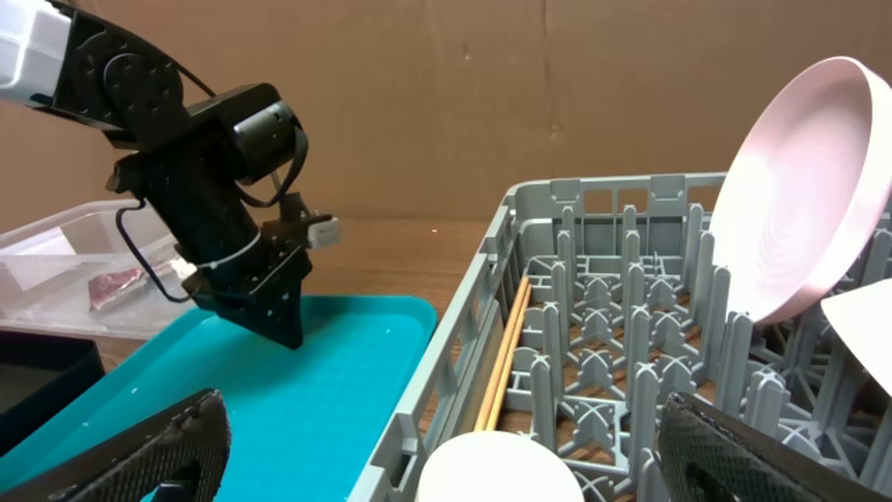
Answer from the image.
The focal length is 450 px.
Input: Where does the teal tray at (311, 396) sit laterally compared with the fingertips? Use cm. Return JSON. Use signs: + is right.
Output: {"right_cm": -11.0}
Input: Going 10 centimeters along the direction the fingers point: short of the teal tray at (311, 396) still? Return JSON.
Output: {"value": true}
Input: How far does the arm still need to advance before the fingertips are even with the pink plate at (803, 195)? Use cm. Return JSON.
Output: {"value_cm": 22.3}
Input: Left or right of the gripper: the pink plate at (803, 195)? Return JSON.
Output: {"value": "right"}
